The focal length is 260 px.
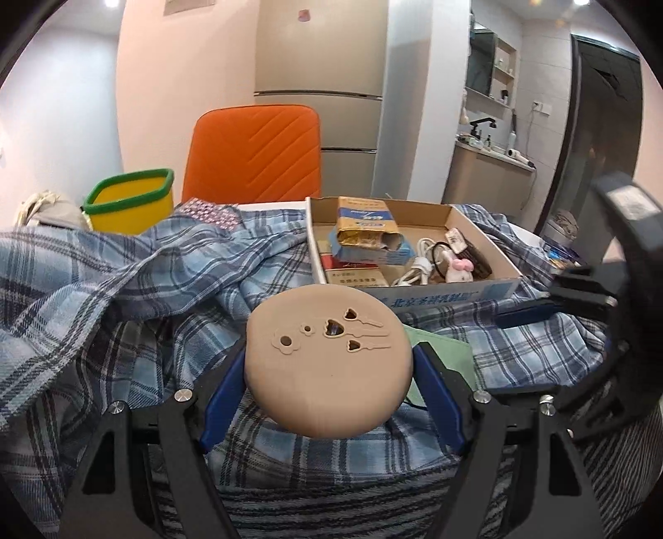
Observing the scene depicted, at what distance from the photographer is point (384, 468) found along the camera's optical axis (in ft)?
0.415

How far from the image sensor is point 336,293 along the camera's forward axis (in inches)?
5.02

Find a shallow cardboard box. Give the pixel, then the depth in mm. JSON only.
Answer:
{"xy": [463, 290], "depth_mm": 227}

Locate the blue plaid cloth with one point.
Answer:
(124, 290)

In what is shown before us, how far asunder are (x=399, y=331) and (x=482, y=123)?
2.048m

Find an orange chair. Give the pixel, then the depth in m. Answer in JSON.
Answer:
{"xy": [252, 153], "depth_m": 0.555}

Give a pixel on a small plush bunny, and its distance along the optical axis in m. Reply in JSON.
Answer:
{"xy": [456, 267], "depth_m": 0.260}

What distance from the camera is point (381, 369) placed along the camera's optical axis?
99 mm

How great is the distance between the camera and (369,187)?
1.113 m

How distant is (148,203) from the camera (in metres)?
0.248

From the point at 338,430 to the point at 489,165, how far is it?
1.626 m

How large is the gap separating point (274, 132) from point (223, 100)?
96.0cm

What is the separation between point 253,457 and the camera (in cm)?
11.5

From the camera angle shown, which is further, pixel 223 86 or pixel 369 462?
pixel 223 86

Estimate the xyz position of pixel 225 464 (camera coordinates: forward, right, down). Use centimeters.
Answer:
(11.2, -6.3, 11.2)

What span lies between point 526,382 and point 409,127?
131.2 centimetres

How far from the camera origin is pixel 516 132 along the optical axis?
1432 mm

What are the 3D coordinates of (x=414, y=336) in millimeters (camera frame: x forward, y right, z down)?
(196, 68, 48)

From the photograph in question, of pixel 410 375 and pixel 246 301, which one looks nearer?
pixel 410 375

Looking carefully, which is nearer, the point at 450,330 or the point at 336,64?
the point at 450,330

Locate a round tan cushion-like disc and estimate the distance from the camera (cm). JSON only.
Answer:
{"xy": [327, 360], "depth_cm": 10.0}

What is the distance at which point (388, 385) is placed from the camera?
0.307 ft
